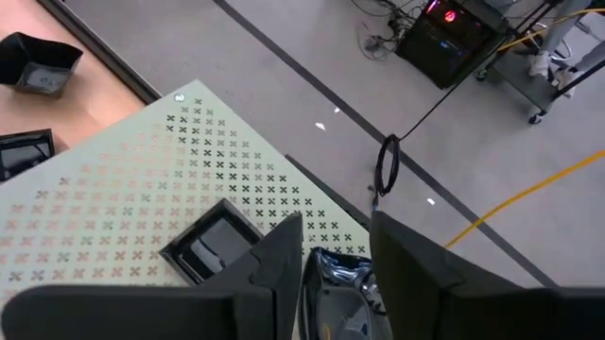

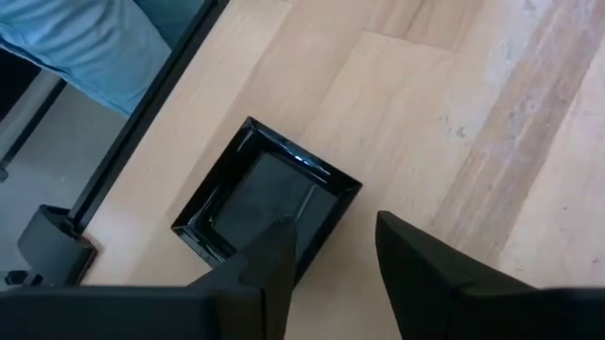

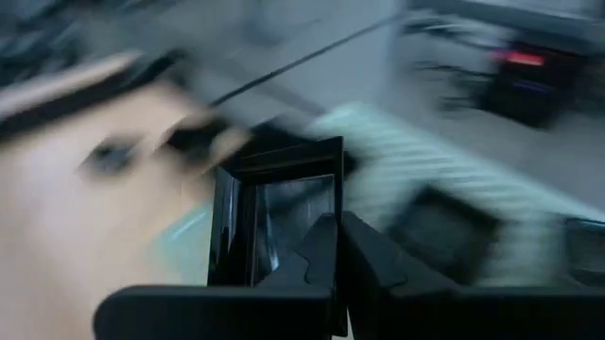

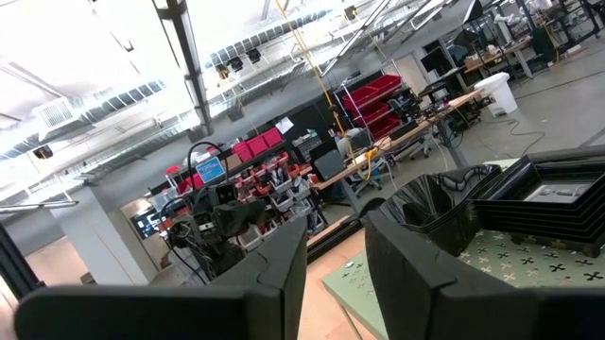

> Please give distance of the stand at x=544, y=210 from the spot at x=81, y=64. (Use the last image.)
154.2 inches
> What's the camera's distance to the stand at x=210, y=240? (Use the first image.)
9.0 inches
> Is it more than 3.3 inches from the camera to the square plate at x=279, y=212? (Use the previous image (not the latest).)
Yes
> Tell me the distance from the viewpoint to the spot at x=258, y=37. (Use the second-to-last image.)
116.3 inches
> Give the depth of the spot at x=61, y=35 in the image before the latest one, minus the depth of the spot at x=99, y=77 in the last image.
-63.0 inches
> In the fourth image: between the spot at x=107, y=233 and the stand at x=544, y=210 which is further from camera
The spot at x=107, y=233
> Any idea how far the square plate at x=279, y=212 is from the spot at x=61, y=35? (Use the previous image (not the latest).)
90.7 inches
